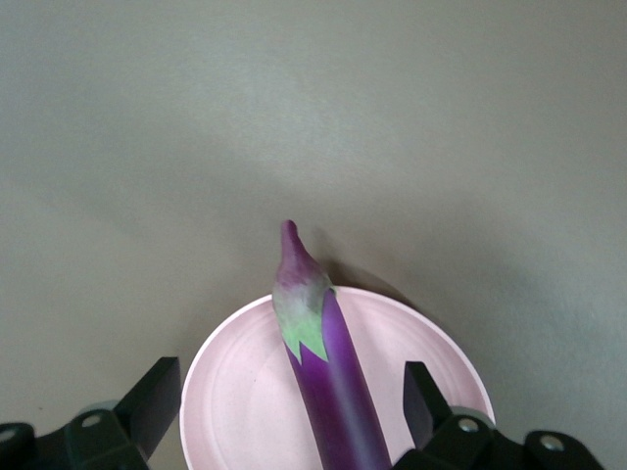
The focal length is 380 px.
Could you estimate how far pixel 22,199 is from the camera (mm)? 277 mm
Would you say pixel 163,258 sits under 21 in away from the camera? yes
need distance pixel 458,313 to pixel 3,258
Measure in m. 0.333 m
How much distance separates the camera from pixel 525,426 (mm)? 246 mm
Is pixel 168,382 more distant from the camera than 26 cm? no
